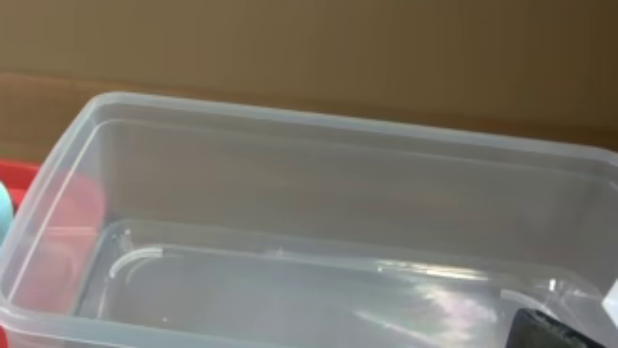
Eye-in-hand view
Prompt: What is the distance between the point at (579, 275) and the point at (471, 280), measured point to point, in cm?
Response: 6.2

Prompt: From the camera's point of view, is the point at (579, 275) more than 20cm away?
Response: Yes.

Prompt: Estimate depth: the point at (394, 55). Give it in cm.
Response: 63.0

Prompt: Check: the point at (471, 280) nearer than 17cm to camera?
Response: No.

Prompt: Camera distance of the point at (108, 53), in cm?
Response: 58.6

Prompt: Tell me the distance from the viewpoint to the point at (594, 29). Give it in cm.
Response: 64.2

